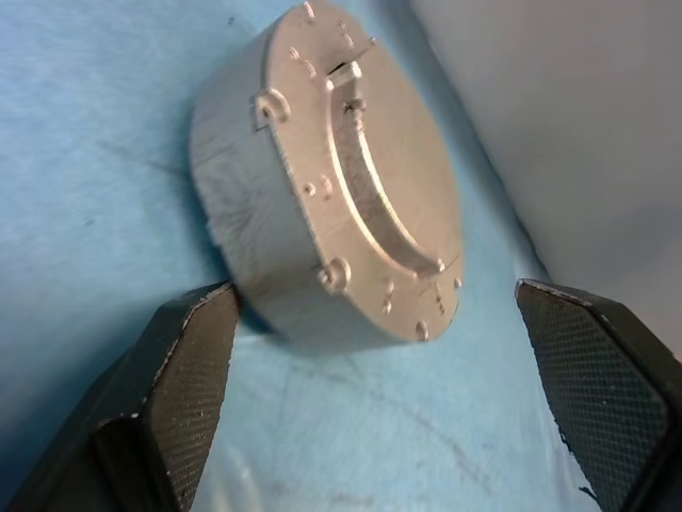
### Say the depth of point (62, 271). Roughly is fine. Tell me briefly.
Point (62, 271) has a depth from the camera of 79 mm.

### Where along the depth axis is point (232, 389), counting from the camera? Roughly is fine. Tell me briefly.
Point (232, 389) is at a depth of 95 mm.

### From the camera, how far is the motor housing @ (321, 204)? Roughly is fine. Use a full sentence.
The photo places the motor housing @ (321, 204) at a depth of 89 mm.

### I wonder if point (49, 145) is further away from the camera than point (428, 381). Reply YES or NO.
NO.

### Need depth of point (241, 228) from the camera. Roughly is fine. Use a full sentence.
From where the picture was taken, point (241, 228) is about 91 mm away.

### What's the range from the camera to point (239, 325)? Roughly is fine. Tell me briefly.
Along the camera's viewing axis, point (239, 325) is 96 mm out.

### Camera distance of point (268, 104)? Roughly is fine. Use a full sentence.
In this image, the depth of point (268, 104) is roughly 86 mm.

